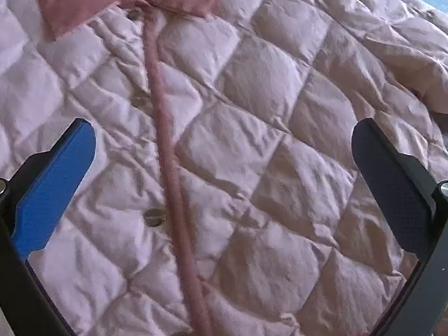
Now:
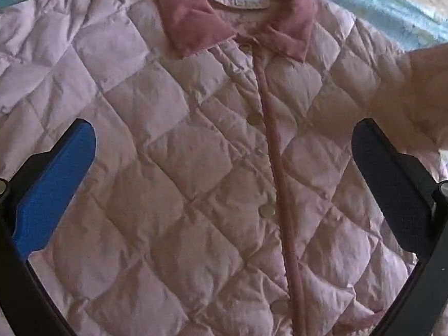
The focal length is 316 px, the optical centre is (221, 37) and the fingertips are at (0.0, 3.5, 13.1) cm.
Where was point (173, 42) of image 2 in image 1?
[49, 24]
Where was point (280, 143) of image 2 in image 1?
[172, 125]
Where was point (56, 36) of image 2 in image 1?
out of view
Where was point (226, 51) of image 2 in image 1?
[107, 22]
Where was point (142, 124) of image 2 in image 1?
[12, 121]
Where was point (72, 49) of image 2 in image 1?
out of view
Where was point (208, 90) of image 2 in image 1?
[82, 71]
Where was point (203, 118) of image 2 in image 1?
[75, 106]
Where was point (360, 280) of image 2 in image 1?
[305, 307]
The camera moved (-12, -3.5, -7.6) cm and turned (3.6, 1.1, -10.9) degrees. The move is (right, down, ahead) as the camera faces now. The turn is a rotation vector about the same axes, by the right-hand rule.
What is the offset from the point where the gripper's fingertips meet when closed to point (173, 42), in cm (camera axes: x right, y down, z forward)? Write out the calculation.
Same point in image 1: (49, 24)
Lens distortion: too large to triangulate
Depth by eye ≈ 35.7 cm
Right of the camera = (x - centre x) · depth / focal length = (173 - 221) · 35.7 / 316 = -5.4 cm
Down from the camera = (y - centre y) · depth / focal length = (42 - 37) · 35.7 / 316 = 0.6 cm
From the fingertips = (right, down, depth) - fingertips = (-5.4, 0.6, 35.7) - (0.0, 3.5, 13.1) = (-5.4, -2.9, 22.6) cm
Between the fingers? no
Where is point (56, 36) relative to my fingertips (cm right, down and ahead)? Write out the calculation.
Same point in image 1: out of view, so can't triangulate
Depth by eye ≈ 31.5 cm
Right of the camera ≈ -18.2 cm
Down from the camera ≈ -0.1 cm
From the fingertips = (right, down, depth) - fingertips = (-18.2, -0.1, 31.5) - (0.0, 3.5, 13.1) = (-18.2, -3.6, 18.4) cm
Between the fingers? no
